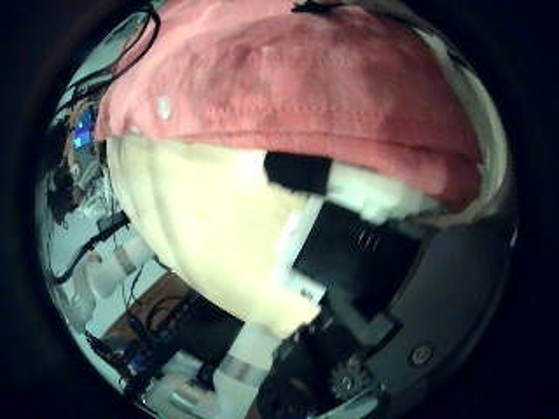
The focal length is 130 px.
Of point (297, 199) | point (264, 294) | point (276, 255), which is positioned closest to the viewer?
point (297, 199)

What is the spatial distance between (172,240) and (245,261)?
0.135m

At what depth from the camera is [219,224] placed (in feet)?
0.314

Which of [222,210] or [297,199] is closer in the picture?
[297,199]

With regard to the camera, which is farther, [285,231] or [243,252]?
[243,252]

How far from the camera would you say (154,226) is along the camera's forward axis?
173 millimetres

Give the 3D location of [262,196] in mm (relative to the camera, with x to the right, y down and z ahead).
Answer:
(-7, -5, 72)

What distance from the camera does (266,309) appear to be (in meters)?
0.136

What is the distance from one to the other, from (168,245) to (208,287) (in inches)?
3.78

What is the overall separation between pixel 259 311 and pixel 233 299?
0.042m

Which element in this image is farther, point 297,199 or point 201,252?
point 201,252

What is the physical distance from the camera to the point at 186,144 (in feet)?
0.252

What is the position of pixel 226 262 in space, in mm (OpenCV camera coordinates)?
(-47, 55, 117)

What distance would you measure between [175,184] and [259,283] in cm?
11.8

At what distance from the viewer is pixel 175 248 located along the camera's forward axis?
16.5 cm

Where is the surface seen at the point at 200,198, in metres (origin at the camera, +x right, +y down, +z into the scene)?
(-0.057, -0.006, 0.092)

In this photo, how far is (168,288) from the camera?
1085 millimetres

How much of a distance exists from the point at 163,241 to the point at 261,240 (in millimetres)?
216

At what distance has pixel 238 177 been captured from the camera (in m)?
0.072

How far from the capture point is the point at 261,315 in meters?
0.152

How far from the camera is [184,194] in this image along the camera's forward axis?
0.099m

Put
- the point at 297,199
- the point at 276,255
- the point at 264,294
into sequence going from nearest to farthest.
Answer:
1. the point at 297,199
2. the point at 276,255
3. the point at 264,294

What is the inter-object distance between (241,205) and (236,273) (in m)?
0.079
